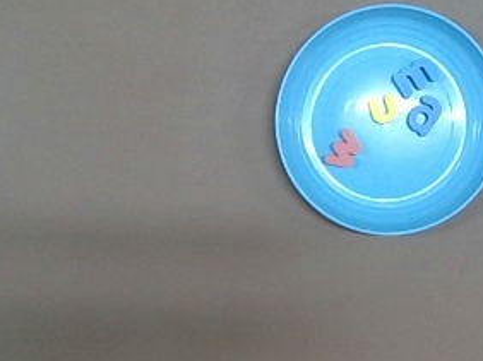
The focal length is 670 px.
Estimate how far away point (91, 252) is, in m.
0.608
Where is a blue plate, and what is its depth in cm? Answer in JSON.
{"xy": [389, 101], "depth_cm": 58.7}
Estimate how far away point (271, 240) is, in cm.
60.6
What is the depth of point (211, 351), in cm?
61.9
